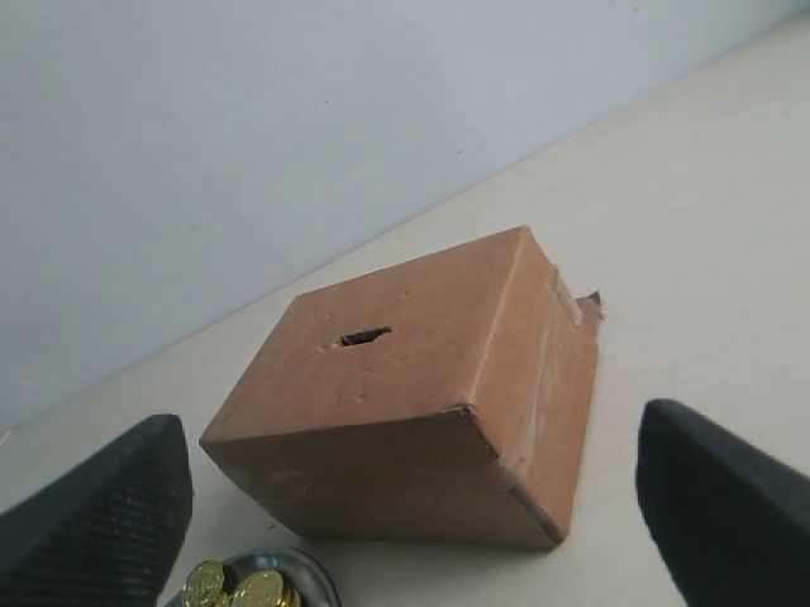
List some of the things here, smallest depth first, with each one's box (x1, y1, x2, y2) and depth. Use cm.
brown cardboard box: [200, 228, 600, 549]; 26.9 cm
round metal tray: [166, 549, 340, 607]; 36.4 cm

